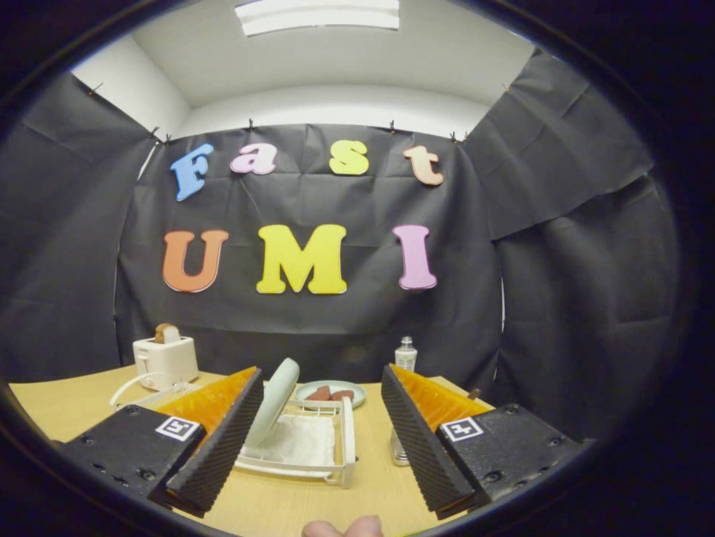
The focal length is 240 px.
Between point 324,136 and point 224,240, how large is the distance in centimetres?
80.3

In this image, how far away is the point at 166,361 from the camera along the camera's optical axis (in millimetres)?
431

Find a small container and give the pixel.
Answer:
[398, 447]

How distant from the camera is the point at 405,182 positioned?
3.552 ft

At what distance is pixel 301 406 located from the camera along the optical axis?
0.460 meters

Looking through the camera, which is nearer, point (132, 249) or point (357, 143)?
point (132, 249)

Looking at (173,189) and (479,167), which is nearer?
(173,189)

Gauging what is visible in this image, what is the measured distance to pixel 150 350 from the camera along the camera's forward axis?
0.405 metres

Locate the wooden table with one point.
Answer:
[66,406]

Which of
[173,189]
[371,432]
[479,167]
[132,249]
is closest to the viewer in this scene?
[371,432]

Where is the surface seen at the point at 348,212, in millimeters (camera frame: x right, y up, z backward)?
(-33, 278, -1011)

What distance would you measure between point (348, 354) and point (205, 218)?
88.4 cm

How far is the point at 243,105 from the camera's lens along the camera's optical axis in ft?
4.075

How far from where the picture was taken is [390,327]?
915mm

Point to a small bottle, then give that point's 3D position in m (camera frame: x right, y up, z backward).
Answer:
(406, 353), at (0.135, -0.256, -0.593)

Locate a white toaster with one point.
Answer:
[165,359]

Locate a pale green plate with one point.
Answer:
(275, 399)

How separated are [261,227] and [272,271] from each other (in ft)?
0.734

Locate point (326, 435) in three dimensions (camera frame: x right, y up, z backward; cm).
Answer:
(-4.7, -38.1, -36.2)

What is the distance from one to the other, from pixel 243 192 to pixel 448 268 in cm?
98.7

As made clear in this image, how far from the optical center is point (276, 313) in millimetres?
856

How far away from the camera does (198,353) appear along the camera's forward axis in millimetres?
749

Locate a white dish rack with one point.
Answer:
(319, 455)
